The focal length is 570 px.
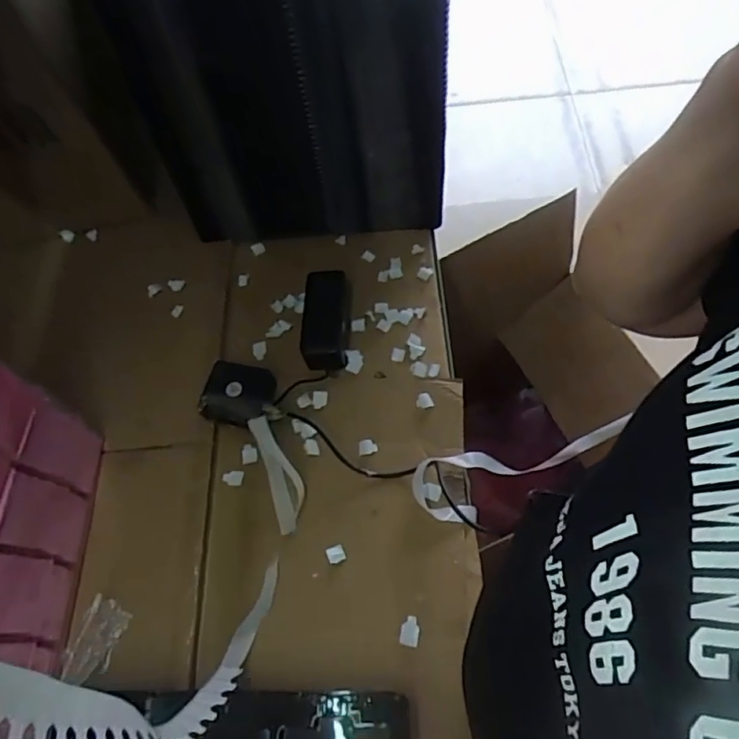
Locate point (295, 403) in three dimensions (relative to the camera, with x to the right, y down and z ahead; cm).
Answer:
(-9.3, 4.3, 71.4)

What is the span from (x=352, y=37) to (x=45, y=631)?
0.732 metres

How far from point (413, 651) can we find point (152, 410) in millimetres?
426

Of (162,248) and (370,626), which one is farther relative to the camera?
(162,248)

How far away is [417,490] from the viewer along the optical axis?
2.141 ft

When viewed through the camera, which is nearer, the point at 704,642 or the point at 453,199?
the point at 704,642

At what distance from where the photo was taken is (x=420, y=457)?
2.194ft

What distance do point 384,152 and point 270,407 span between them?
42.9 centimetres

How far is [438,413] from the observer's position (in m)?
0.693

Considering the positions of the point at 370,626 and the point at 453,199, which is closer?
the point at 370,626

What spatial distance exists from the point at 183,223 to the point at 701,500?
0.785m

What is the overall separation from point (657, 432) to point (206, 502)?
556 mm

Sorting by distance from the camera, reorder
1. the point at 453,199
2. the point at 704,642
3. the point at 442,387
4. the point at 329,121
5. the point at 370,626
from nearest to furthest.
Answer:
the point at 704,642, the point at 370,626, the point at 442,387, the point at 329,121, the point at 453,199

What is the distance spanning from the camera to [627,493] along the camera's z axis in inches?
10.06

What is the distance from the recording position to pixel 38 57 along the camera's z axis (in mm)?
653

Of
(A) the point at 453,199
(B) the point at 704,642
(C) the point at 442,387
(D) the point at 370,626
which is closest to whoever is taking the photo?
(B) the point at 704,642

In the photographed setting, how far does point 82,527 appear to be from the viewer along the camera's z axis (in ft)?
2.157

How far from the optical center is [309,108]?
75.8cm

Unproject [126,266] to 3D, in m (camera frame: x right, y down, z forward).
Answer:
(-0.365, -0.155, 0.853)

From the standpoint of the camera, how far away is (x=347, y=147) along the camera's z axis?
831 millimetres

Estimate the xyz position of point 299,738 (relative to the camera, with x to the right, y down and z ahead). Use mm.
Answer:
(-62, 327, 505)

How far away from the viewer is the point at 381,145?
840 millimetres

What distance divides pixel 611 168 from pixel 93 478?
1639mm
